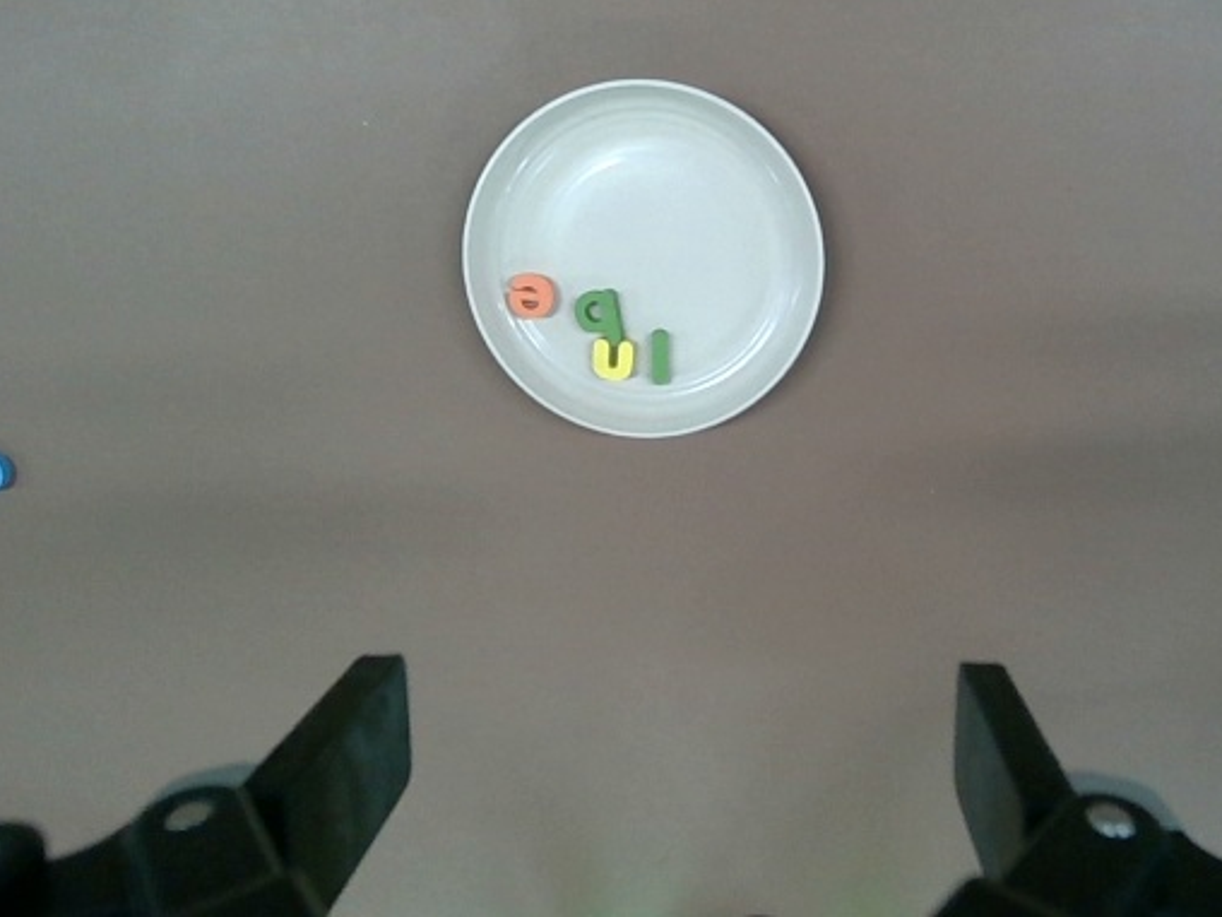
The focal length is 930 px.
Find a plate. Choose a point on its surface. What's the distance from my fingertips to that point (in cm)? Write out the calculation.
Where the fingertips would meet: pixel (690, 682), depth: about 16.4 cm
Plate: pixel (662, 220), depth: about 52.9 cm
Ahead = object depth - fingertip depth = 52.9 - 16.4 = 36.5 cm
Right of the fingertips: about -4.0 cm
Down from the fingertips: about -12.9 cm
Total distance = sqrt(ahead^2 + right^2 + down^2) = sqrt(36.5^2 + (-4.0)^2 + (-12.9)^2) = 38.9 cm
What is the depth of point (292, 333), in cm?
54.9
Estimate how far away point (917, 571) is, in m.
0.58
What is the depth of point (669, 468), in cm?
56.6
